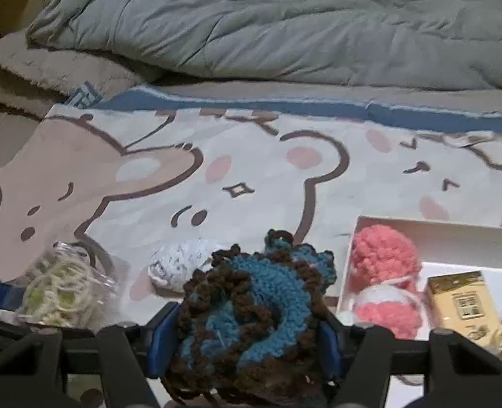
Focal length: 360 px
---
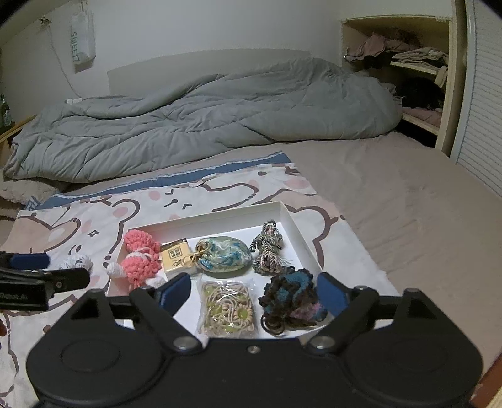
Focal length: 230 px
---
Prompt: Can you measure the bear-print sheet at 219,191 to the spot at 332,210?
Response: 27.8 centimeters

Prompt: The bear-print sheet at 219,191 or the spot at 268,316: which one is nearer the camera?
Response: the spot at 268,316

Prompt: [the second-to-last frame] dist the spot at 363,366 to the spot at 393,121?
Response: 48.3 centimeters

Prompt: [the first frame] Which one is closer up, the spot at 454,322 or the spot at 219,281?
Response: the spot at 219,281

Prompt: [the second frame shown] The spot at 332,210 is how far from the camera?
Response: 44.5 centimeters

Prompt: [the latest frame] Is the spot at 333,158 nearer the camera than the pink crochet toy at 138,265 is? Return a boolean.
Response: false

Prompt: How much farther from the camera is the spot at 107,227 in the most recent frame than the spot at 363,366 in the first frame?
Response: 41.3 centimeters

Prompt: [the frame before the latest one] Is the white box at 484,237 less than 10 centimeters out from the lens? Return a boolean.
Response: false

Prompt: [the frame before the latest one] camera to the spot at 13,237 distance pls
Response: 40.4 centimeters

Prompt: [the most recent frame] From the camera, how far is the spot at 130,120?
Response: 84.9 centimeters

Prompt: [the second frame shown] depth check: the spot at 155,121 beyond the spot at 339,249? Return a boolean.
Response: true

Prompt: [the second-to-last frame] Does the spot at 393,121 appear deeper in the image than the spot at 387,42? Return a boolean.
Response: false

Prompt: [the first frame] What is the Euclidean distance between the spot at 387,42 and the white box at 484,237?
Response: 45.1 centimeters

